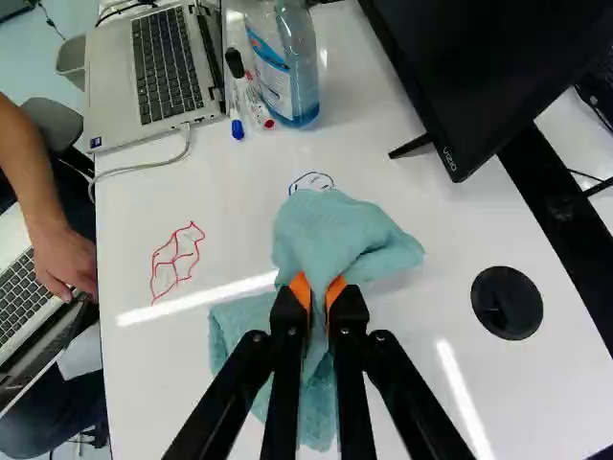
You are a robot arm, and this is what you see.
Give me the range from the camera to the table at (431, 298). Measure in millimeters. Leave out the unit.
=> 288
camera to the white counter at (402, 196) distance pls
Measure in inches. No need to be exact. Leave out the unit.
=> 13
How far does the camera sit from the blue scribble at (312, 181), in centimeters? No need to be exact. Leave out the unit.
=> 34
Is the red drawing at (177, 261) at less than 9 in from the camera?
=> No.
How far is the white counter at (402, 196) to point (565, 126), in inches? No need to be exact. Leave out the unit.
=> 12
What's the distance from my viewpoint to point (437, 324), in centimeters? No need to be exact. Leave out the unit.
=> 28
